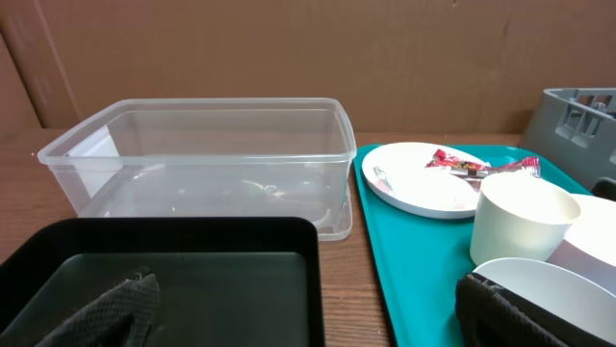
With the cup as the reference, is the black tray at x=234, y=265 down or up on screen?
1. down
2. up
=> 1
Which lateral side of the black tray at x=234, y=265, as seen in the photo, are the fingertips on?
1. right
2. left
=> 1
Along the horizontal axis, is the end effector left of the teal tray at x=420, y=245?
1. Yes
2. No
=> 1
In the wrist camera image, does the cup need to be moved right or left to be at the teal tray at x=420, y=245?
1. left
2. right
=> 1
